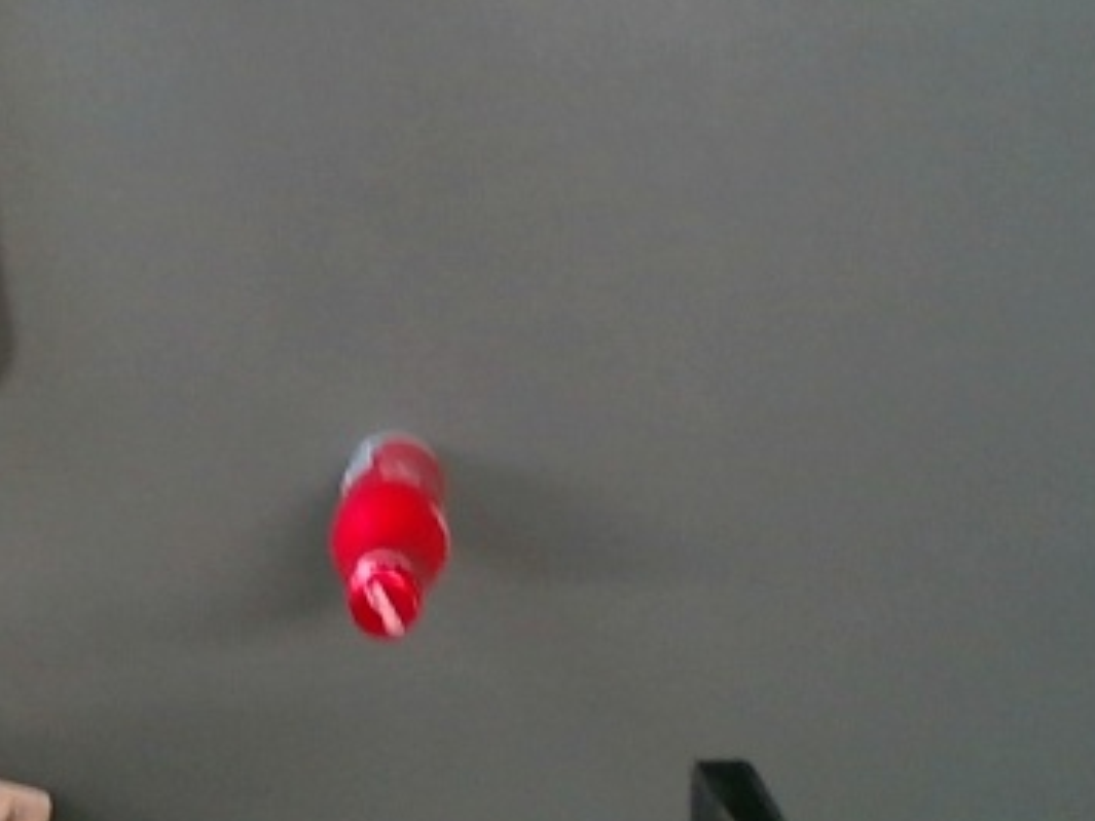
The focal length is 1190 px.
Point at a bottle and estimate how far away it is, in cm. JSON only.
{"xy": [393, 535], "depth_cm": 50.4}
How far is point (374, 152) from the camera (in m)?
0.597
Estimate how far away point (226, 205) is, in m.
0.600
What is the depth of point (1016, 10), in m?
0.584
